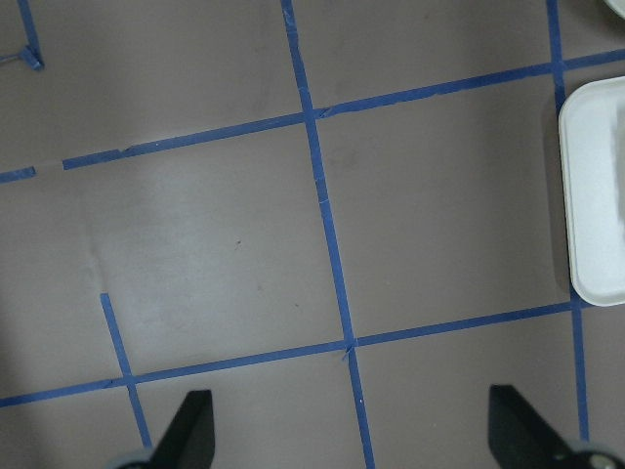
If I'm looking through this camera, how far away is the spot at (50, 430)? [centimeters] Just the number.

51.0

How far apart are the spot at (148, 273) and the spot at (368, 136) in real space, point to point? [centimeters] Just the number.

26.5

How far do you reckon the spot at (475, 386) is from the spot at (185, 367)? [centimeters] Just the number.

31.6

